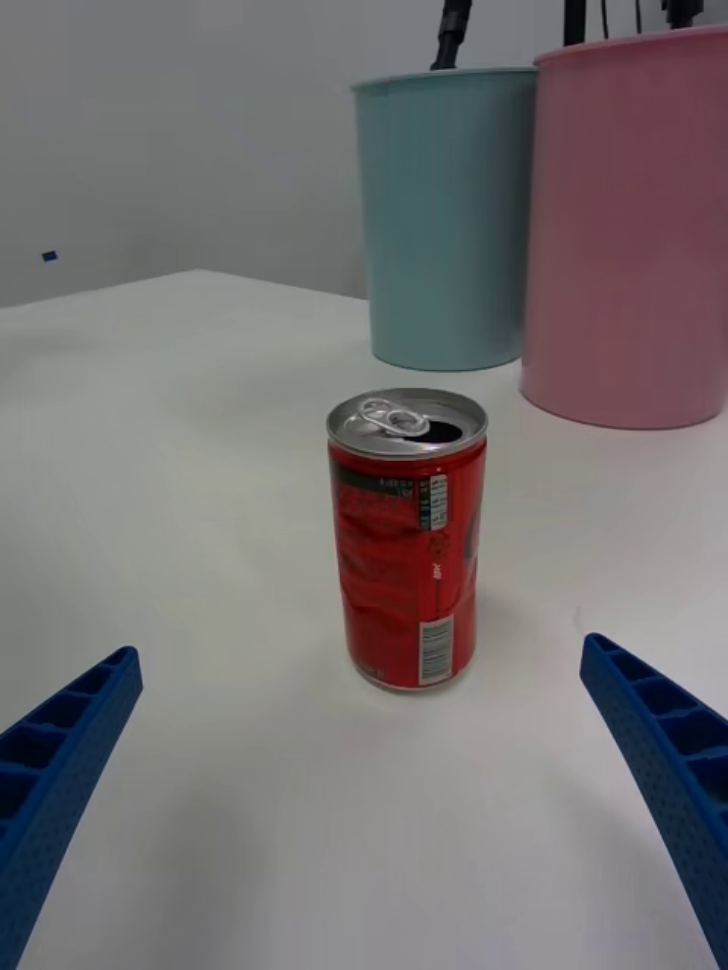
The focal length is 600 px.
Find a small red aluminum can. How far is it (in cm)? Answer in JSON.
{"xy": [408, 543], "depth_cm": 18.6}
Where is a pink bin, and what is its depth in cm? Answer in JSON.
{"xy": [630, 228], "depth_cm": 34.6}
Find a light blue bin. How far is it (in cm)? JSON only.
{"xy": [443, 219], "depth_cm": 46.1}
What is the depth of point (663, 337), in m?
0.37
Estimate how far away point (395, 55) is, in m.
1.80
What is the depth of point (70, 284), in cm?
137.7
